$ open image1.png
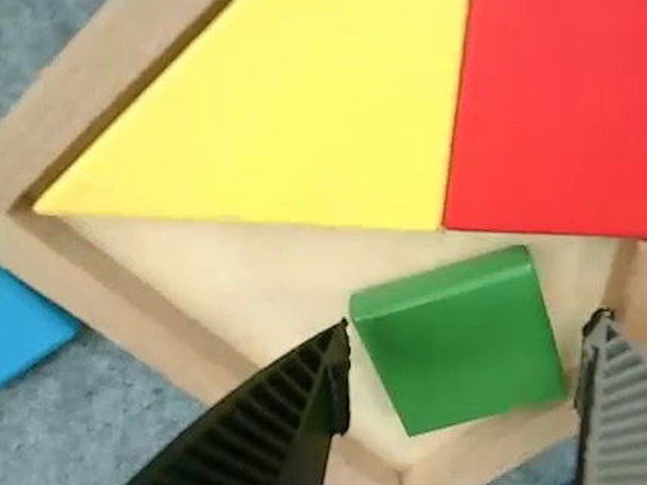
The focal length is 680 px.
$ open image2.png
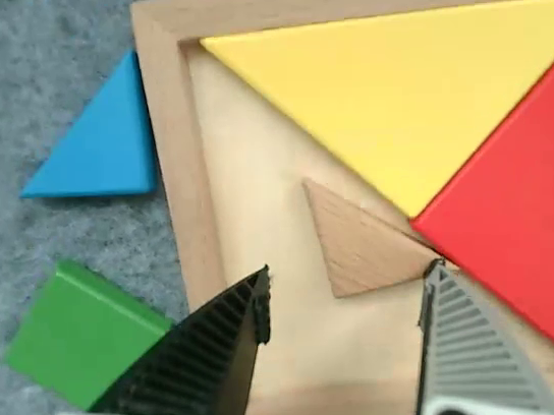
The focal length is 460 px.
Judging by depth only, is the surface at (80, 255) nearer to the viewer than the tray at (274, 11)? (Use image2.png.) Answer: No
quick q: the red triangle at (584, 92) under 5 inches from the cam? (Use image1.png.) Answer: Yes
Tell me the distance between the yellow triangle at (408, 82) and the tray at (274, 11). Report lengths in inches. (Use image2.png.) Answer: 1.4 inches
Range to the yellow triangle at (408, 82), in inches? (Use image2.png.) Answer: 4.3 inches
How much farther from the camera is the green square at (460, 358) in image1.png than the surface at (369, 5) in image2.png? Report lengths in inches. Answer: 0.9 inches
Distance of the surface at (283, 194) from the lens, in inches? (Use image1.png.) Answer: 4.5 inches
